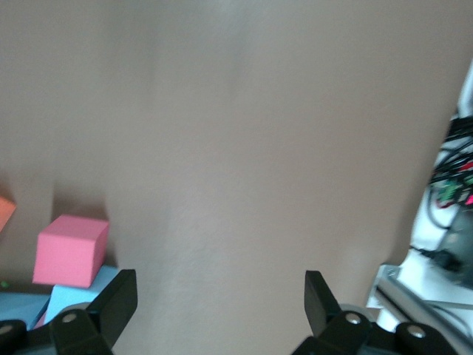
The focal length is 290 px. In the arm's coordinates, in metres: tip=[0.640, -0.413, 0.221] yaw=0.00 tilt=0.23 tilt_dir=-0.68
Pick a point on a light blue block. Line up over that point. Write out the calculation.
Light blue block: at (64, 296)
Going straight down, the gripper lands at: (199, 188)
Offset right in the image ~ -0.159 m
Offset up in the image ~ -0.097 m
Image right, in the arm's axes = (cos(yaw), sin(yaw)) = (cos(0.00), sin(0.00)) = (1.000, 0.000)
Image up, in the arm's axes = (-sin(yaw), cos(yaw)) = (0.000, 1.000)
Move = offset right * image right + offset up * image up = -0.159 * (1.000, 0.000) + (-0.097) * (0.000, 1.000) = (-0.159, -0.097) m
Target = tip + move = (0.640, -0.413) + (-0.159, -0.097) = (0.481, -0.510) m
Distance to move = sqrt((-0.159)**2 + (-0.097)**2) = 0.186 m
Lined up to begin with (within 0.02 m)? 0.186 >= 0.02, so no
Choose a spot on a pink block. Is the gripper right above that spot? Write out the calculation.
Pink block: at (72, 242)
Going straight down, the gripper lands at: (199, 188)
Offset right in the image ~ -0.143 m
Offset up in the image ~ -0.035 m
Image right, in the arm's axes = (cos(yaw), sin(yaw)) = (cos(0.00), sin(0.00)) = (1.000, 0.000)
Image up, in the arm's axes = (-sin(yaw), cos(yaw)) = (0.000, 1.000)
Move = offset right * image right + offset up * image up = -0.143 * (1.000, 0.000) + (-0.035) * (0.000, 1.000) = (-0.143, -0.035) m
Target = tip + move = (0.640, -0.413) + (-0.143, -0.035) = (0.497, -0.448) m
Distance to move = sqrt((-0.143)**2 + (-0.035)**2) = 0.147 m
Lined up (within 0.02 m)? 0.147 >= 0.02, so no
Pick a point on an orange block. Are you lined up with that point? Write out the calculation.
Orange block: at (7, 207)
Going straight down, the gripper lands at: (199, 188)
Offset right in the image ~ -0.230 m
Offset up in the image ~ -0.006 m
Image right, in the arm's axes = (cos(yaw), sin(yaw)) = (cos(0.00), sin(0.00)) = (1.000, 0.000)
Image up, in the arm's axes = (-sin(yaw), cos(yaw)) = (0.000, 1.000)
Move = offset right * image right + offset up * image up = -0.230 * (1.000, 0.000) + (-0.006) * (0.000, 1.000) = (-0.230, -0.006) m
Target = tip + move = (0.640, -0.413) + (-0.230, -0.006) = (0.410, -0.419) m
Distance to move = sqrt((-0.230)**2 + (-0.006)**2) = 0.230 m
Lined up (within 0.02 m)? 0.230 >= 0.02, so no
